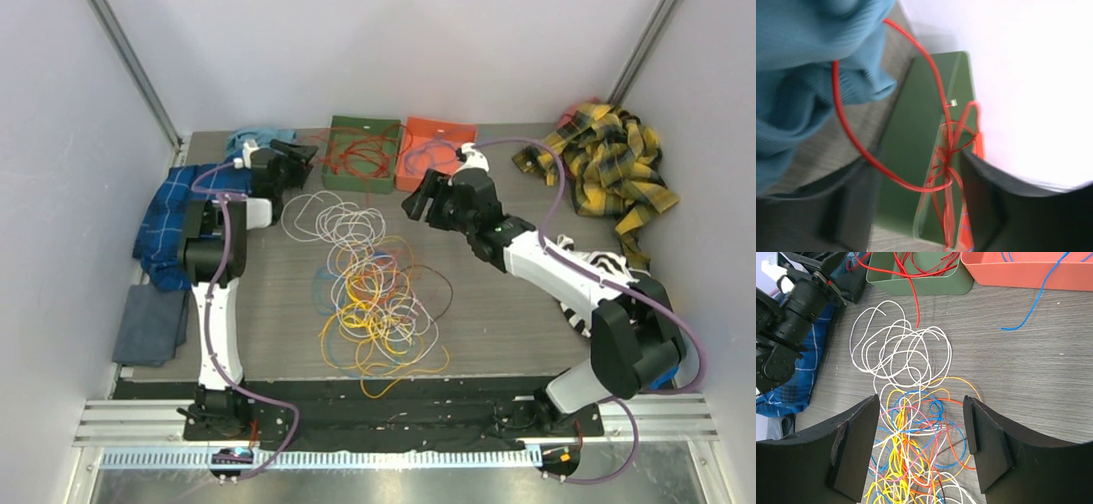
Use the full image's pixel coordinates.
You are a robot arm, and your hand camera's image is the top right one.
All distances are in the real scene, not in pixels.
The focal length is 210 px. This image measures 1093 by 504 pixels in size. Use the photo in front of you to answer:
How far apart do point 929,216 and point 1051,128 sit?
290 mm

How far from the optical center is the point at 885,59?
20.5cm

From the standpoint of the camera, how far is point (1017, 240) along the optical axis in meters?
0.062

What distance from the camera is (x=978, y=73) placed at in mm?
304

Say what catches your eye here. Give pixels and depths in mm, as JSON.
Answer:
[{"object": "teal cloth", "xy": [803, 63], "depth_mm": 75}, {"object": "green tray", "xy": [913, 158], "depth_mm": 179}]

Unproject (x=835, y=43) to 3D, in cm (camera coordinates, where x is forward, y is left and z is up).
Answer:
(6.8, 3.0, 2.8)

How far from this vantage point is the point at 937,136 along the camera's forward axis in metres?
0.184

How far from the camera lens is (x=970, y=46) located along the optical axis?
0.259m

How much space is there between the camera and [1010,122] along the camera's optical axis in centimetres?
41.6

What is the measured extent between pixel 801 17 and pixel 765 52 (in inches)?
0.60

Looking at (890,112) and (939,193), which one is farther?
(939,193)

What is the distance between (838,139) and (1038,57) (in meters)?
0.246

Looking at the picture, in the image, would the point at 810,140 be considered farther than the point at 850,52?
Yes

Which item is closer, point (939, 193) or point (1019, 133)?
point (939, 193)

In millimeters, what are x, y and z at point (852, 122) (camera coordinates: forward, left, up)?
(168, 59, 4)

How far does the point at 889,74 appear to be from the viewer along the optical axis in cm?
21.3

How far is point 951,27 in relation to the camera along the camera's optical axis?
240 millimetres

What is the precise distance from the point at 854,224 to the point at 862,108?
0.111m
